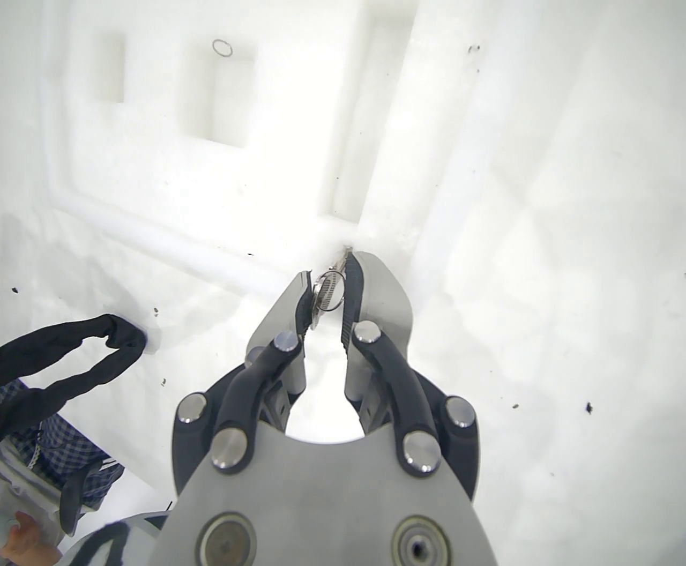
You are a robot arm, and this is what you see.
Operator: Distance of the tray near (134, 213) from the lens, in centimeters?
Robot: About 22 cm from the camera.
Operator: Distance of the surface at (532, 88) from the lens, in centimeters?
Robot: Around 12 cm.
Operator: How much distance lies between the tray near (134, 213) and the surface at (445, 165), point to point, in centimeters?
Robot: Best guess: 25 cm.
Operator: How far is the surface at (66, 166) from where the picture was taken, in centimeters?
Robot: 24 cm from the camera.
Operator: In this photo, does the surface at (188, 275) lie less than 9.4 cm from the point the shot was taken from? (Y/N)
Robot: N.
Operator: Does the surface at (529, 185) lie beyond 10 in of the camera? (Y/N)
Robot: N.
